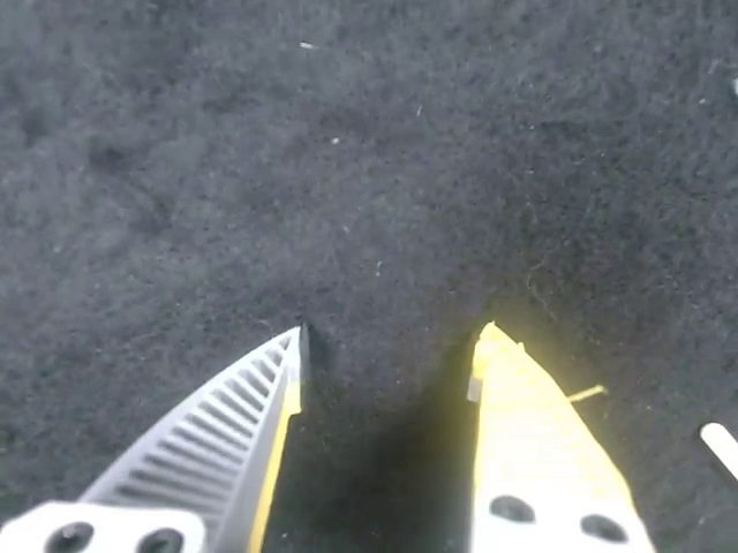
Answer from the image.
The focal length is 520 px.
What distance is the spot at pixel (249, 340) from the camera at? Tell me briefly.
Estimated at 12.6 centimetres.

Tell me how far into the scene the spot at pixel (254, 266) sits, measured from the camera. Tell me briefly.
About 12.6 centimetres.

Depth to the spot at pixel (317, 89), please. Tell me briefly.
About 12.4 centimetres.

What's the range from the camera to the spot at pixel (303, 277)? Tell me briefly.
The camera is 12.5 centimetres from the spot at pixel (303, 277).

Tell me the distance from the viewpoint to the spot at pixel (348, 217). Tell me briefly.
It's about 12.4 centimetres away.

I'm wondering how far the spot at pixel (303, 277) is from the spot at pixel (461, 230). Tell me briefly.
I'd say 3.9 centimetres.

